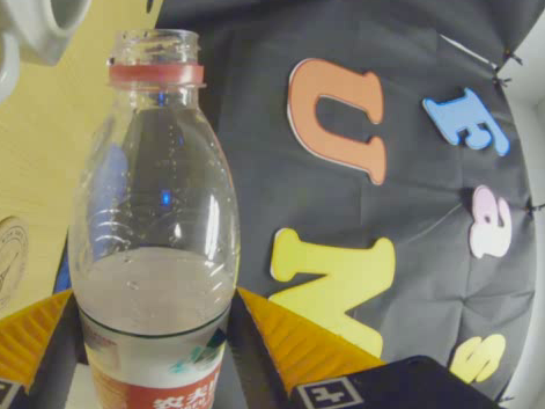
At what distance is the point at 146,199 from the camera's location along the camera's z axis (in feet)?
0.358

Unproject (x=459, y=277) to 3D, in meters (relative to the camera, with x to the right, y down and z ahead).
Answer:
(0.549, 0.258, 0.947)

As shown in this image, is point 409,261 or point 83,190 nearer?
point 83,190

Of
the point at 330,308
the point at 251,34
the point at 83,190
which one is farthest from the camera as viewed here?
the point at 251,34

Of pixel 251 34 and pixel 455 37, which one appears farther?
pixel 455 37

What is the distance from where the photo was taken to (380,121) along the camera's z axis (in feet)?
3.192

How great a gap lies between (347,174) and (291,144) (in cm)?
16.3

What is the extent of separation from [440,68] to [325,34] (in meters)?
0.525

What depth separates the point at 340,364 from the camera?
0.348 ft

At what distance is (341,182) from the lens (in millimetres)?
858

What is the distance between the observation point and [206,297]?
124mm

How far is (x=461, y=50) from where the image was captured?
133.3 centimetres

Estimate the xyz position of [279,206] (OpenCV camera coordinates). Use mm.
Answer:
(15, 6, 772)

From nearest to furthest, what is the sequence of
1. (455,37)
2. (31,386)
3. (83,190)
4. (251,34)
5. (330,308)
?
(31,386), (83,190), (330,308), (251,34), (455,37)

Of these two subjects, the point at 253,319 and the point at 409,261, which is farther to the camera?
the point at 409,261

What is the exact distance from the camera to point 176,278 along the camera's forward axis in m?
0.117

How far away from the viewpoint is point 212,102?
2.540ft

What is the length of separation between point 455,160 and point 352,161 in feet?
1.446

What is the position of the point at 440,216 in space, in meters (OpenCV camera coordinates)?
(0.478, 0.060, 0.973)

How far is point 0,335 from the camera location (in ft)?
0.306

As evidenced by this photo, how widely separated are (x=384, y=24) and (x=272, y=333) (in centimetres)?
132.0

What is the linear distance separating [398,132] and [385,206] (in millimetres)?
257

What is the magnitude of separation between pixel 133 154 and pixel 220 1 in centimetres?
101.3
